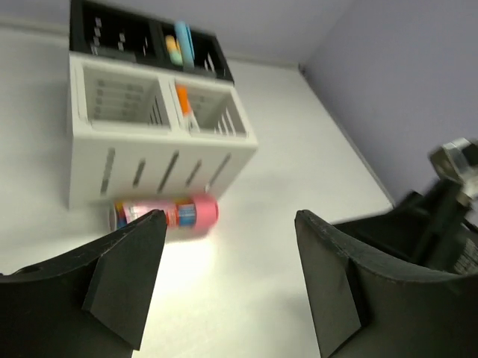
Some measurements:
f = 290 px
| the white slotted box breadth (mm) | 188 |
